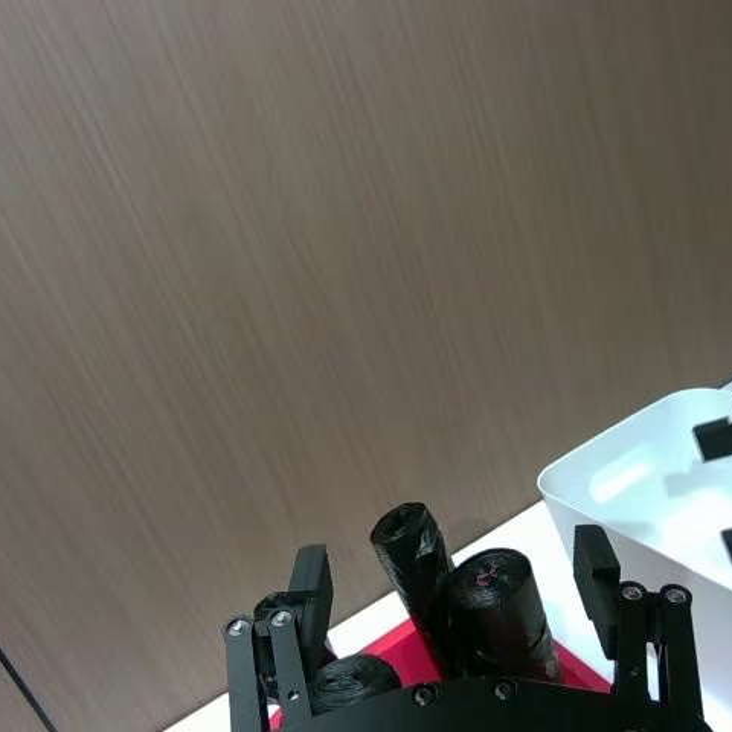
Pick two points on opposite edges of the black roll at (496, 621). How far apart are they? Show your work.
True size: about 4.7 cm
Edges: (454, 632), (543, 610)
Apparent size = sqrt((543 - 454)^2 + (632 - 610)^2) = 92 px
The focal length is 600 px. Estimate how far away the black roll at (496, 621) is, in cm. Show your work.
Distance = focal length * true size / apparent size = 600 * 4.7 / 92 = 30.7 cm
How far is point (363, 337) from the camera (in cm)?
55.3
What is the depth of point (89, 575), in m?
0.471
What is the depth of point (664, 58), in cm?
66.7
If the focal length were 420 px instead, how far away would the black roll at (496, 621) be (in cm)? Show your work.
Distance = focal length * true size / apparent size = 420 * 4.7 / 92 = 21.5 cm
